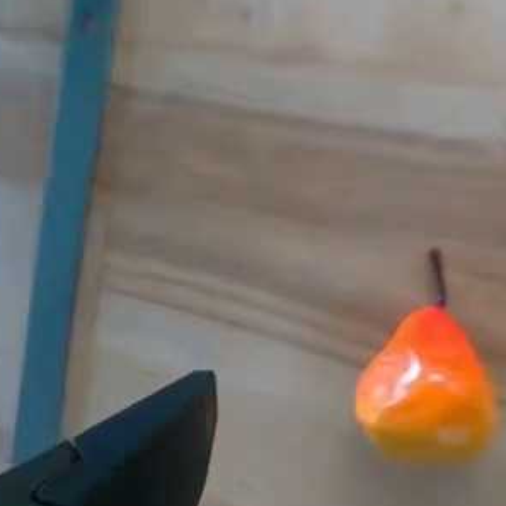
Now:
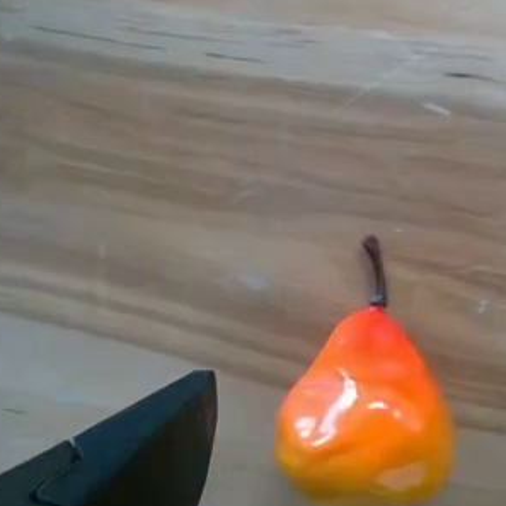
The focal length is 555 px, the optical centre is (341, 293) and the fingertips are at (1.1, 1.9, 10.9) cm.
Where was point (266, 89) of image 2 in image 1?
[357, 133]
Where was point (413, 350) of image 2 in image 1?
[464, 339]
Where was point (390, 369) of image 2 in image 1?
[445, 353]
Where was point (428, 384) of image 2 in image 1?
[477, 363]
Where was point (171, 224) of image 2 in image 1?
[278, 237]
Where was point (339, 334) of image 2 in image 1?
[407, 325]
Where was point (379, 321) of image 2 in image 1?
[438, 315]
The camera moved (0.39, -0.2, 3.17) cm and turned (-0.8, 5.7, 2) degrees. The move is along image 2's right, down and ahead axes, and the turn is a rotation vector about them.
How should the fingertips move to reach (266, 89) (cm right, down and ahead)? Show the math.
Match in image 1: (357, 133)
Lens distortion: small
Without the rotation = (357, 133) rotated by (0.8, -5.7, -2) degrees = (296, 125)
Parallax in y = 125 − 89 = 36 px
Pixels from centre = 125 − 293 = -168 px
Depth = (focal length × move down − pixels from centre × move ahead) ÷ parallax = (555 × (-0.2) − (-168) × 3.17) ÷ 36 = (-111 − (-532.56)) ÷ 36 = 421.56 ÷ 36 = 11.7 cm
Right of the camera = (x − centre x) × depth ÷ focal length = (266 − 341) × 11.7 ÷ 555 = -1.6 cm
Down from the camera = (y − centre y) × depth ÷ focal length = (89 − 293) × 11.7 ÷ 555 = -4.3 cm
From the fingertips = (right, down, depth) − fingertips = (-1.6, -4.3, 11.7) − (1.1, 1.9, 10.9) = (-2.7, -6.2, 0.8) cm
Is that point where the fingertips would close? no
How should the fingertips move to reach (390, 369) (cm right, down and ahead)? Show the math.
Match in image 1: (445, 353)
Lens distortion: small
Without the rotation = (445, 353) rotated by (0.8, -5.7, -2) degrees = (390, 342)
Parallax in y = 342 − 369 = -27 px
Pixels from centre = 342 − 293 = 49 px
Depth = (focal length × move down − pixels from centre × move ahead) ÷ parallax = (555 × (-0.2) − 49 × 3.17) ÷ (-27) = (-111 − 155.33) ÷ (-27) = -266.33 ÷ (-27) = 9.9 cm
Right of the camera = (x − centre x) × depth ÷ focal length = (390 − 341) × 9.9 ÷ 555 = 0.9 cm
Down from the camera = (y − centre y) × depth ÷ focal length = (369 − 293) × 9.9 ÷ 555 = 1.4 cm
From the fingertips = (right, down, depth) − fingertips = (0.9, 1.4, 9.9) − (1.1, 1.9, 10.9) = (-0.2, -0.5, -1.0) cm
Is that point where the fingertips would close? yes
